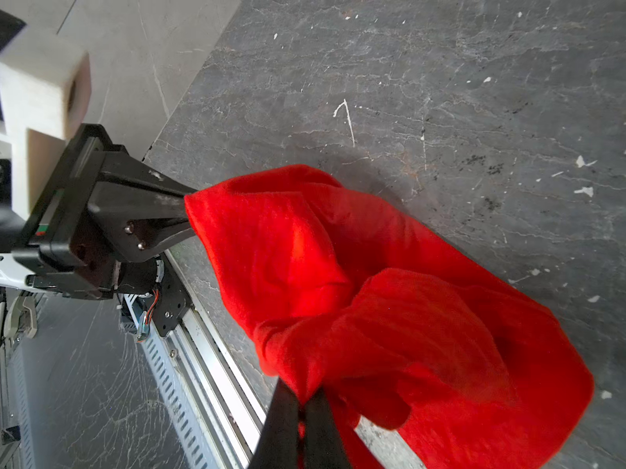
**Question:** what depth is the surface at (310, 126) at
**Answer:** It's 36 cm away.

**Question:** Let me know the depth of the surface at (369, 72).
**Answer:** It's 34 cm away.

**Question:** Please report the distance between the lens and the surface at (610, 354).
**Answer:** 20 cm.

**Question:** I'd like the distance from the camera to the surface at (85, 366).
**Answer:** 46 cm, roughly.

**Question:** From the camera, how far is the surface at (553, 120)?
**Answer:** Its depth is about 24 cm.

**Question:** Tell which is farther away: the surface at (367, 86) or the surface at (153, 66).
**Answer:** The surface at (153, 66) lies farther out.

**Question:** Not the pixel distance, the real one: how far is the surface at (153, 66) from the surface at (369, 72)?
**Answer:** That's roughly 46 cm.

